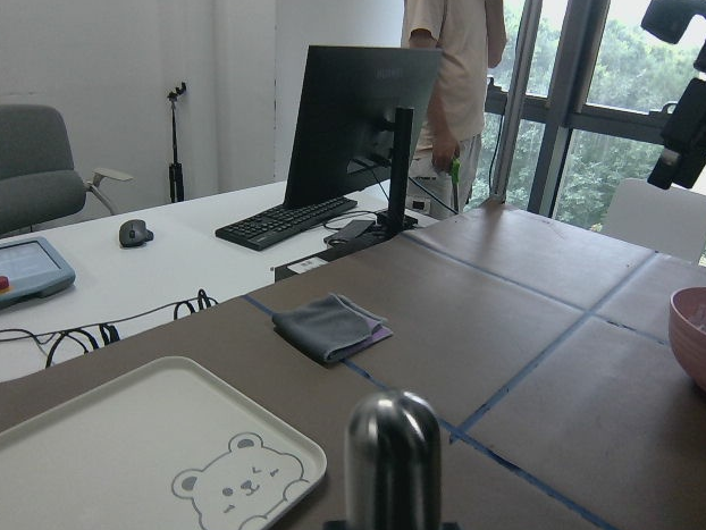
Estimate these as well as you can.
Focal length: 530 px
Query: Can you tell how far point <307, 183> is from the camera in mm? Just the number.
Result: 1064
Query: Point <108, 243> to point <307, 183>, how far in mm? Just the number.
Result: 505
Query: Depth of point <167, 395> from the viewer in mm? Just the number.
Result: 599
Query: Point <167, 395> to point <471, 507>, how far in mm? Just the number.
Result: 349
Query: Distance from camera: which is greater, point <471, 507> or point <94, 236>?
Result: point <94, 236>
